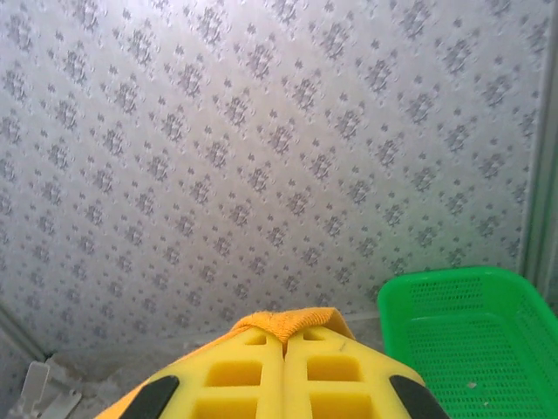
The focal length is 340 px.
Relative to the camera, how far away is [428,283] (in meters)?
0.67

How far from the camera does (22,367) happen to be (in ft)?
2.86

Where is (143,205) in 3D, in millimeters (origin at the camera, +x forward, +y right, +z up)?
(666, -268, 9)

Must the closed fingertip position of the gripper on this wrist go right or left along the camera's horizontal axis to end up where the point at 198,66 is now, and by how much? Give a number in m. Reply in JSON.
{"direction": "left", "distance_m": 0.129}

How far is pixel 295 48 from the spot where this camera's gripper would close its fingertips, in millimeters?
500

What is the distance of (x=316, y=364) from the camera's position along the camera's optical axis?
7.1cm

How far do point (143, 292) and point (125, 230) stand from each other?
177 mm

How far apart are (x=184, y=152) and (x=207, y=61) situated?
160mm

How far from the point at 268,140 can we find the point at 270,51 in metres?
0.14

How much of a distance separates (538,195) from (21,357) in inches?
48.21

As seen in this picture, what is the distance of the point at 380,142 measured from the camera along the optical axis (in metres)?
0.58

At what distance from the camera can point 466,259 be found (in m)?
0.69

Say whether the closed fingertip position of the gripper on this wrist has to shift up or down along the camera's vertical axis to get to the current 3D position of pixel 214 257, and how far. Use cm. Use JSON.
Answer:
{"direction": "down", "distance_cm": 6.5}

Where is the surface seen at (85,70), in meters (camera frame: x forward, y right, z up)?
(0.540, -0.311, 0.224)

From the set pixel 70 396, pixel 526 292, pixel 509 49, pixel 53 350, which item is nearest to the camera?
pixel 509 49

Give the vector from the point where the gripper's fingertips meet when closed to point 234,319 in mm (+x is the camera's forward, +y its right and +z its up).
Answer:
(724, -112, -227)

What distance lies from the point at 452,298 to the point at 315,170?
38.0 cm

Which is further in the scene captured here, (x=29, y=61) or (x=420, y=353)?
(x=420, y=353)

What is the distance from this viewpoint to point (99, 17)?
0.50m

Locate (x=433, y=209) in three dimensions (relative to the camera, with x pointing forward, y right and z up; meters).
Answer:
(0.636, 0.288, 0.002)

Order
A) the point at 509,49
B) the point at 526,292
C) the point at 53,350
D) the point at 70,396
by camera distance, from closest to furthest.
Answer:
the point at 509,49, the point at 526,292, the point at 70,396, the point at 53,350

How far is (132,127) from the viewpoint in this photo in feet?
1.92

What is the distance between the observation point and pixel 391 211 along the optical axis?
25.33 inches

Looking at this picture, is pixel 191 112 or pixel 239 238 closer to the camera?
pixel 191 112

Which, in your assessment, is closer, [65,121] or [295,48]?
[295,48]

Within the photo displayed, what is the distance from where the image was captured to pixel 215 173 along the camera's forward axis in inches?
24.47

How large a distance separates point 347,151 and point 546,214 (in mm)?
371
